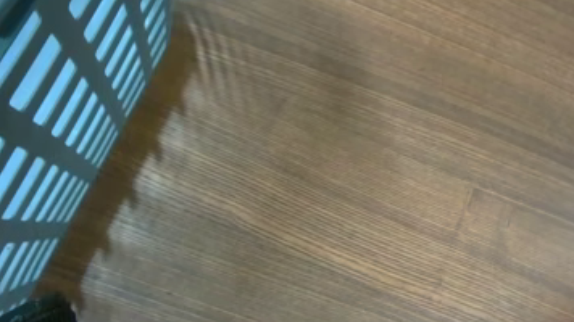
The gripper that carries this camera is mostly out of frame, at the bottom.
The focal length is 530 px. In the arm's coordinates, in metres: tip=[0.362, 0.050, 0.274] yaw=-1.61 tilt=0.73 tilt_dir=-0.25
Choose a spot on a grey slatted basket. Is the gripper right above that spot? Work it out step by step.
Grey slatted basket: at (15, 86)
Spot straight below the gripper: (263, 282)
Gap right in the picture: about -0.084 m
Gap up in the picture: about 0.060 m
Picture right, in the arm's axes = (cos(yaw), sin(yaw)) = (cos(-1.61), sin(-1.61)) = (-0.039, -0.999)
Picture up, in the arm's axes = (-sin(yaw), cos(yaw)) = (0.999, -0.039)
Move = gap right * picture right + gap up * picture up = -0.084 * (-0.039, -0.999) + 0.060 * (0.999, -0.039) = (0.063, 0.082) m
Target = tip + move = (0.362, 0.050) + (0.063, 0.082) = (0.425, 0.132) m
Length of the move = sqrt(0.063^2 + 0.082^2) = 0.103 m
Lined up (within 0.02 m)? 0.103 >= 0.02, so no
